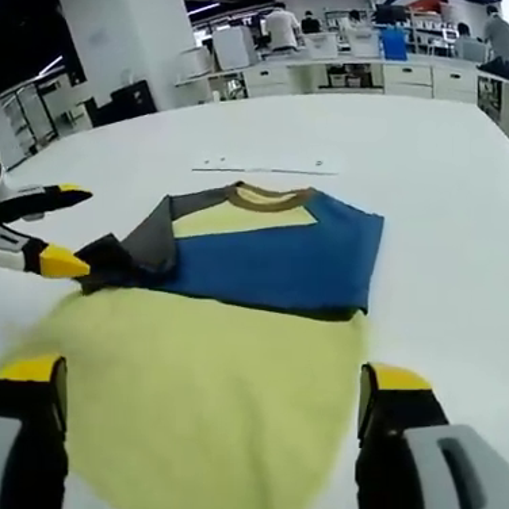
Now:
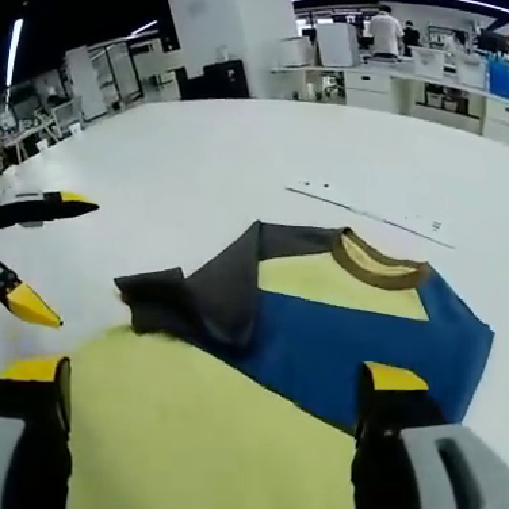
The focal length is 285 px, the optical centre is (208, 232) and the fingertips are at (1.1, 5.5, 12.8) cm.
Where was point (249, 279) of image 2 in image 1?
[166, 233]
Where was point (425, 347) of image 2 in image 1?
[320, 239]
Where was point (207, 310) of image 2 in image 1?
[137, 258]
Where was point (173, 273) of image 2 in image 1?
[108, 238]
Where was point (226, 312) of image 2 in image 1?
[152, 256]
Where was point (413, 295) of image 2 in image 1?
[301, 210]
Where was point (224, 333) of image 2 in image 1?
[152, 268]
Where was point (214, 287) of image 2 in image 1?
[140, 244]
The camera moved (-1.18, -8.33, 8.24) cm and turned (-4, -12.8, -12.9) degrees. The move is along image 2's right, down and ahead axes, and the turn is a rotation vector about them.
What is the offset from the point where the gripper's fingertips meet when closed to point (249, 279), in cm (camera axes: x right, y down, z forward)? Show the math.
Match in image 1: (166, 233)
Lens distortion: small
Corrected for the turn = (166, 233) rotated by (4, 12.8, 12.9) degrees = (233, 211)
Shift in y = 211 - 279 = -68 px
Pixels from centre = 211 - 232 = -21 px
Depth = (focal length · move down - pixels from centre · move ahead) / shift = (285 · (-8.33) - (-21) · 8.24) / (-68) = (-2374.05 - (-173.04)) / (-68) = -2201.01 / (-68) = 32.4 cm
Right of the camera ≈ 4.8 cm
Down from the camera ≈ 5.5 cm
From the fingertips = (right, down, depth) - fingertips = (4.8, 5.5, 32.4) - (1.1, 5.5, 12.8) = (3.7, 0.0, 19.6) cm
Between the fingers? no
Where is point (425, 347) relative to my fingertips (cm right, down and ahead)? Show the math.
Match in image 1: (320, 239)
Lens distortion: too large to triangulate
Estimated depth ≈ 19.2 cm
Right of the camera ≈ 20.2 cm
Down from the camera ≈ 10.7 cm
From the fingertips = (right, down, depth) - fingertips = (20.2, 10.7, 19.2) - (1.1, 5.5, 12.8) = (19.1, 5.2, 6.4) cm
Between the fingers? no
